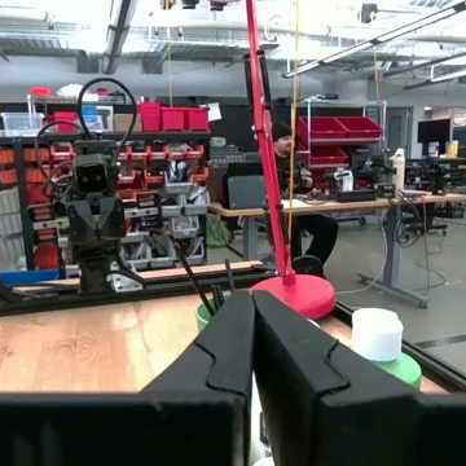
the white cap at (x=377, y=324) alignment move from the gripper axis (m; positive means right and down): 0.08, 0.07
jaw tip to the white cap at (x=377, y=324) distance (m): 0.15
